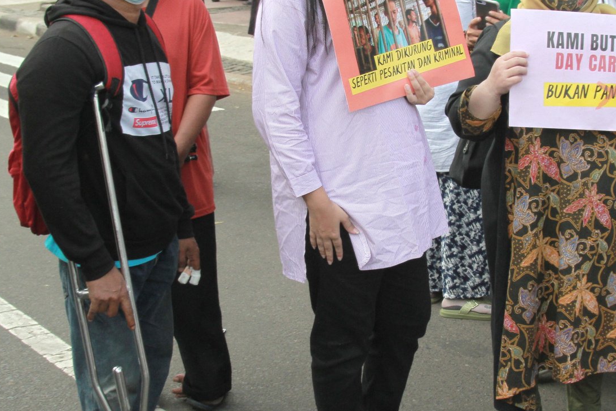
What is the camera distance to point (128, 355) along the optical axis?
119 inches

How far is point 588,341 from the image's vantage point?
3.50 metres

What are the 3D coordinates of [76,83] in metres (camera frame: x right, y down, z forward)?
(-0.58, -0.31, 2.77)

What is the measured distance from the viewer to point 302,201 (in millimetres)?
3143

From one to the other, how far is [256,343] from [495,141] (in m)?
1.65

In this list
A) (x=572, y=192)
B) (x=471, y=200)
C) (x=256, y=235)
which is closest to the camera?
(x=572, y=192)

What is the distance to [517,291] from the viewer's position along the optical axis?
3.49 meters

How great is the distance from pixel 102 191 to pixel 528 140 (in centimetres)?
138

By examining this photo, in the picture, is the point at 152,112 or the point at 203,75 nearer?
the point at 152,112

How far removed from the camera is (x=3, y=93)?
35.4ft

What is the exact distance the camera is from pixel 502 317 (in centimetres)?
357

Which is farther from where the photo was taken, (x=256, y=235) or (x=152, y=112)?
(x=256, y=235)

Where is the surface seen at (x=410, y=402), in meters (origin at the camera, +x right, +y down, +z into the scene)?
(0.39, 0.75, 4.08)

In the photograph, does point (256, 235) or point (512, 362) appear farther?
point (256, 235)

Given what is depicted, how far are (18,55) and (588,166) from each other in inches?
430

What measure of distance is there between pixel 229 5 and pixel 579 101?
1351 centimetres

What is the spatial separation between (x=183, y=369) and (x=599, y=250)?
188cm

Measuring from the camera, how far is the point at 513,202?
11.5ft

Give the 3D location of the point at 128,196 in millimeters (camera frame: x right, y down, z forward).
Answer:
(-480, -26, 2940)

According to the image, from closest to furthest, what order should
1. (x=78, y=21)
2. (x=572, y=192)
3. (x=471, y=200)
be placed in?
(x=78, y=21) → (x=572, y=192) → (x=471, y=200)

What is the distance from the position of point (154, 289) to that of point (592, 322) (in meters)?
1.43

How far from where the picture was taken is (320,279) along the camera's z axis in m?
3.19

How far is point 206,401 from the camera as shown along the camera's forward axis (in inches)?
160
